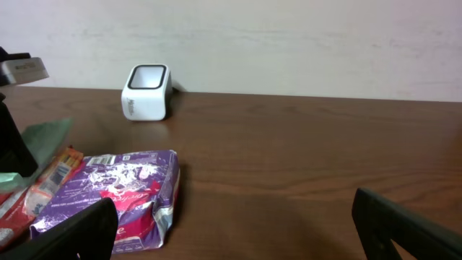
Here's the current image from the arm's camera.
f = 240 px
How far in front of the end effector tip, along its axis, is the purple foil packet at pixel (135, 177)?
13.5 centimetres
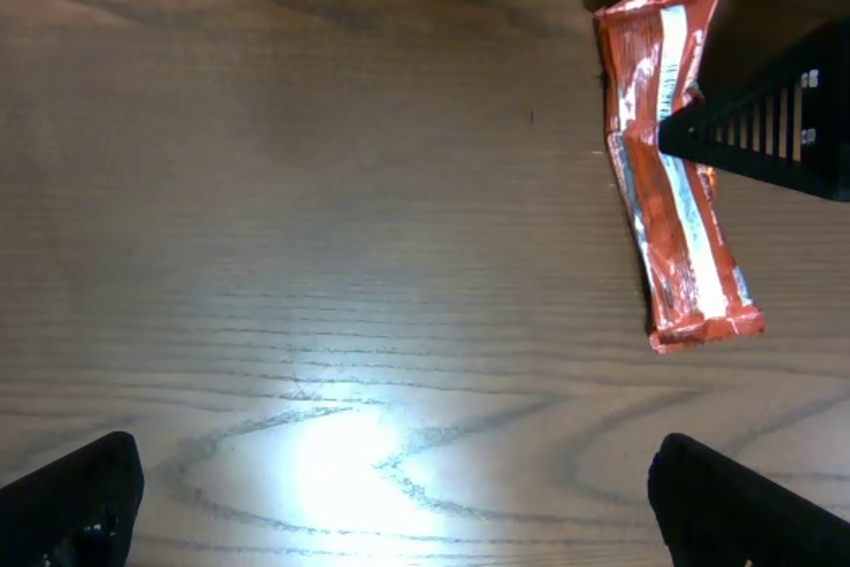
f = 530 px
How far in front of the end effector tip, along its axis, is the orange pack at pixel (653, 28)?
20.0 centimetres
